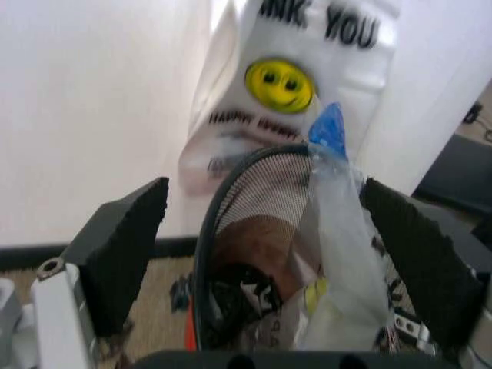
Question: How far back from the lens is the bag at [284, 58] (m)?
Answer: Roughly 0.382 meters from the viewpoint.

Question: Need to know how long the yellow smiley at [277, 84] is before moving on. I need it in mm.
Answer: I make the yellow smiley at [277, 84] about 107 millimeters.

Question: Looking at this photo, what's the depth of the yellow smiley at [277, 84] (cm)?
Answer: 40.0 centimeters, roughly.

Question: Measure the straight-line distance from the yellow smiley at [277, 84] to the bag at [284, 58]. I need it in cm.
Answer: Around 3.1 centimeters, point to point.

